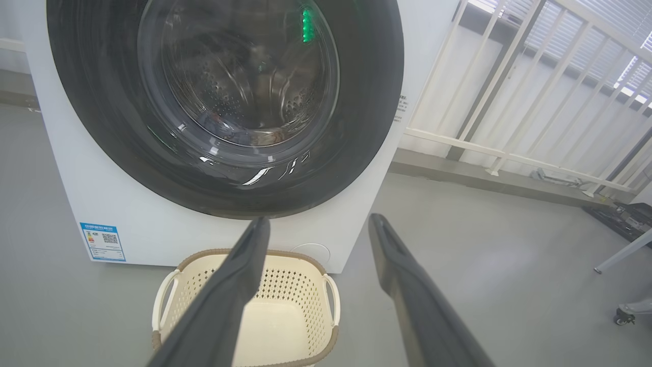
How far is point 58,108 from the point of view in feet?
1.124

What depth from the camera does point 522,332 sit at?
0.675m

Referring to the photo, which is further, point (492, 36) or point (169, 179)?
point (492, 36)

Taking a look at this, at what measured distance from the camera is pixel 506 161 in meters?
1.716

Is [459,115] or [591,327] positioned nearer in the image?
[591,327]

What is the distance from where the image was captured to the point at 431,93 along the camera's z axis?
1387 mm

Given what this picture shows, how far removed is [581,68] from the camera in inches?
55.51

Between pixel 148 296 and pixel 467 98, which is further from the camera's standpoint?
pixel 467 98

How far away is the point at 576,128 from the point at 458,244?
1.539m

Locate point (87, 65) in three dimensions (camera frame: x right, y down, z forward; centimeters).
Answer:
(-29.7, -14.4, 29.3)

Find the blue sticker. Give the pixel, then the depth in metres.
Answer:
[102,241], 0.487 metres

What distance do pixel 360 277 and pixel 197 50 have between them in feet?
2.121

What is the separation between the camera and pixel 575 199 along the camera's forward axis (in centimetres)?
177.3

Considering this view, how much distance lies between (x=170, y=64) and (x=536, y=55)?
5.839ft

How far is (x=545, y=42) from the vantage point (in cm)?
127.4

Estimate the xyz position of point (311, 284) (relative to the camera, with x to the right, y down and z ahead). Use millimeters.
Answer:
(-29, 224, 535)

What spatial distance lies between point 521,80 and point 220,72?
170.1cm

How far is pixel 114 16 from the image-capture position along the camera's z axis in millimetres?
293
